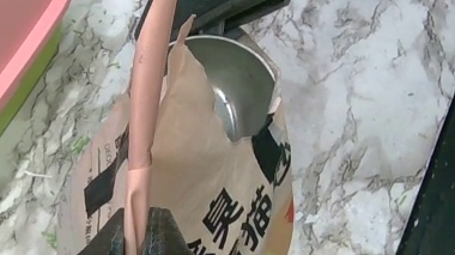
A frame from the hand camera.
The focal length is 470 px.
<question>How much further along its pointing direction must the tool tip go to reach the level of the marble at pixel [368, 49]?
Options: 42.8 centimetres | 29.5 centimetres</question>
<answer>29.5 centimetres</answer>
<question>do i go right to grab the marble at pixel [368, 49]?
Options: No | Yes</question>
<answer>Yes</answer>
